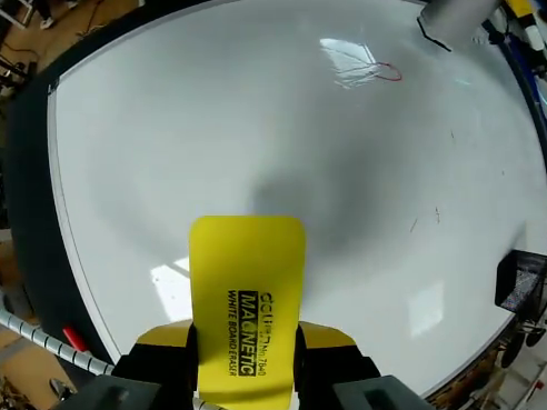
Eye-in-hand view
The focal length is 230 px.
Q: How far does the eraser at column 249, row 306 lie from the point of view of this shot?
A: Approximately 0.087 m
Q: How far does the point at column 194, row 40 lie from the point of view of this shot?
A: Approximately 0.192 m
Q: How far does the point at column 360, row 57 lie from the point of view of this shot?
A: Approximately 0.205 m
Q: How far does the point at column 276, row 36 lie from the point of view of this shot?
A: Approximately 0.199 m
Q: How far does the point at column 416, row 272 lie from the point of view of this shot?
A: Approximately 0.201 m
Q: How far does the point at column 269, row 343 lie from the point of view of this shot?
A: Approximately 0.086 m
